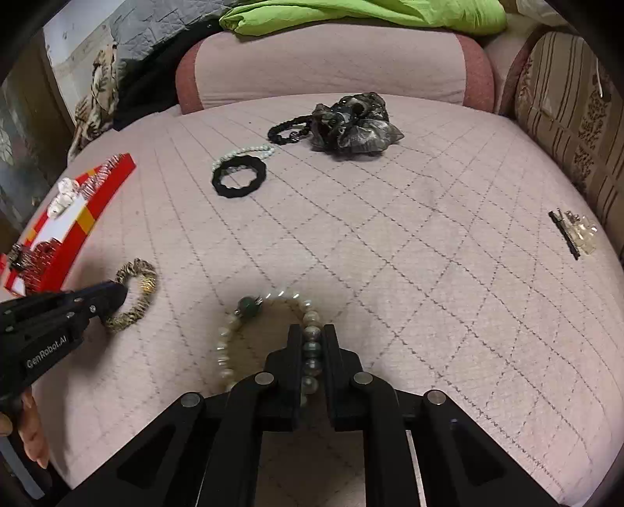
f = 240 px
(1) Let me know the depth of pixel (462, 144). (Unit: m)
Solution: 0.231 metres
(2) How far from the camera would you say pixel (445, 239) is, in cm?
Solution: 15.5 centimetres
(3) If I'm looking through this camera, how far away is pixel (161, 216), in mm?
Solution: 204 millimetres
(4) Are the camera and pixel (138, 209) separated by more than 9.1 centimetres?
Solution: yes
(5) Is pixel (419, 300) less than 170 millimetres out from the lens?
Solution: yes
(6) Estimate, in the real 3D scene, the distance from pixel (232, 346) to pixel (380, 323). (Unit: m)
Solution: 0.085 metres
